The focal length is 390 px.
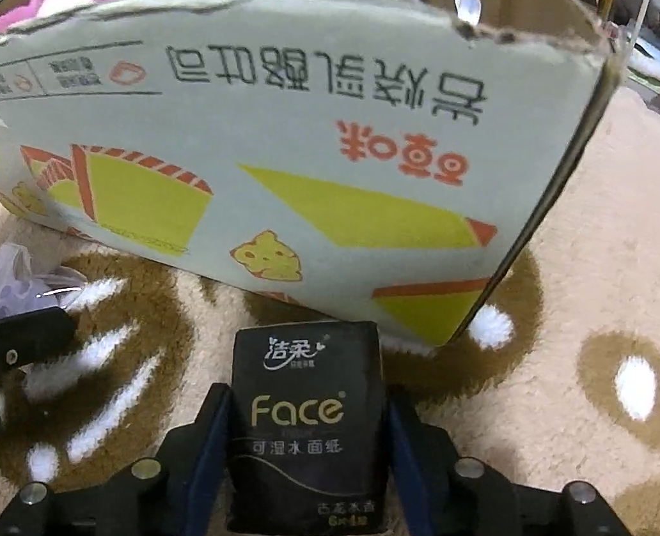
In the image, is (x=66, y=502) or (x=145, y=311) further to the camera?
(x=145, y=311)

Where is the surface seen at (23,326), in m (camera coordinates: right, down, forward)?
(-0.105, 0.019, 0.105)

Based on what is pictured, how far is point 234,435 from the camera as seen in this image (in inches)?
3.86

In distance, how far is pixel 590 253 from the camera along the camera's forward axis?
0.494 ft

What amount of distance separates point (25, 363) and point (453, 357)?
0.150m

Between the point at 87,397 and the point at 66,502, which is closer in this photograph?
the point at 66,502

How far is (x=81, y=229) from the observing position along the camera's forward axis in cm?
13.8

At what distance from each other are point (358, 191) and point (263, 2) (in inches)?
1.58

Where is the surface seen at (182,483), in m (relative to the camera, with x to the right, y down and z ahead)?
(-0.030, 0.044, 0.068)

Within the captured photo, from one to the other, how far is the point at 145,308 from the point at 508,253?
125 mm

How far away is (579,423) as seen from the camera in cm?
11.2

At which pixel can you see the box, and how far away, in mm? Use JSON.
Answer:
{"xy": [277, 138], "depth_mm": 69}

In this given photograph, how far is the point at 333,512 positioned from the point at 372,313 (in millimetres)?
59

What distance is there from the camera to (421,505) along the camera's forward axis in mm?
68

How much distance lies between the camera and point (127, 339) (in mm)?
132

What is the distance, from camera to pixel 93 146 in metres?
0.084

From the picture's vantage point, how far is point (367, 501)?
87 mm

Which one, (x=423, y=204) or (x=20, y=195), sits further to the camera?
(x=20, y=195)
